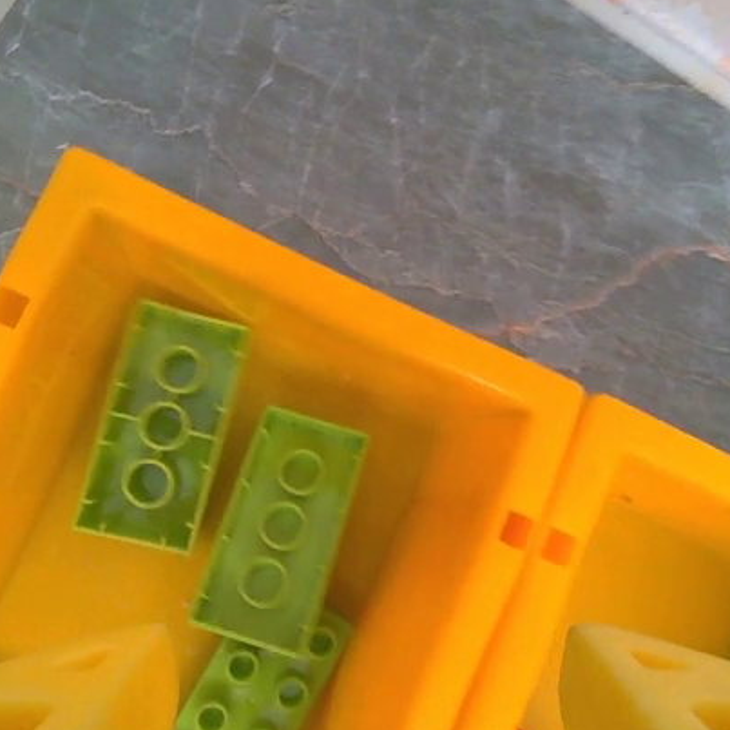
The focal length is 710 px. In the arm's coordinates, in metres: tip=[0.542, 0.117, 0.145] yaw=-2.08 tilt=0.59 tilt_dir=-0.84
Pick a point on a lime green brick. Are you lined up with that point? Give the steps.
Lime green brick: at (180, 363)
Spot straight below the gripper: (293, 558)
Gap right in the picture: about -0.031 m
Gap up in the picture: about 0.053 m
Picture right, in the arm's axes = (cos(yaw), sin(yaw)) = (cos(-2.08), sin(-2.08)) = (-0.487, -0.873)
Picture up, in the arm's axes = (-sin(yaw), cos(yaw)) = (0.873, -0.487)
Move = gap right * picture right + gap up * picture up = -0.031 * (-0.487, -0.873) + 0.053 * (0.873, -0.487) = (0.061, 0.001) m
Goal = tip + move = (0.542, 0.117) + (0.061, 0.001) = (0.603, 0.118) m
Distance to move = sqrt(0.061^2 + 0.001^2) = 0.061 m
Lined up (within 0.02 m)? 0.061 >= 0.02, so no
